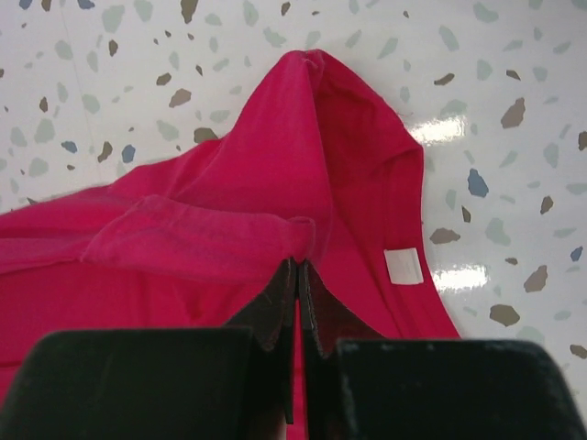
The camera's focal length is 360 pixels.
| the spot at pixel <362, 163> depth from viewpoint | 26.5 centimetres. |
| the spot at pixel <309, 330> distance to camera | 7.9 centimetres. |
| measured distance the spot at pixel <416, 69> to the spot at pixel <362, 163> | 7.7 centimetres. |
